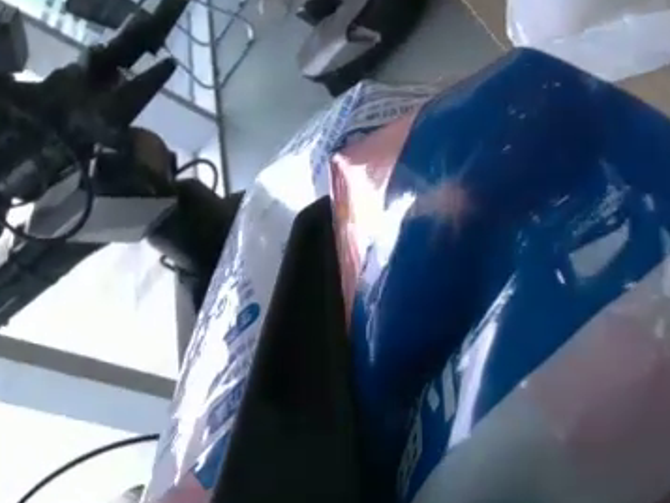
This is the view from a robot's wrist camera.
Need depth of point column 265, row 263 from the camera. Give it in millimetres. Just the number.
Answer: 134
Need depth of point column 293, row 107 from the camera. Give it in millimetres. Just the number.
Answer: 2560
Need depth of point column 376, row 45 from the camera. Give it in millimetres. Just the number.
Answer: 2096
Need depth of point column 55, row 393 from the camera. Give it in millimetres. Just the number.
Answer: 1705
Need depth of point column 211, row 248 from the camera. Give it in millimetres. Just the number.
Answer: 636
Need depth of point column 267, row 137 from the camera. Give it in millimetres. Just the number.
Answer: 2645
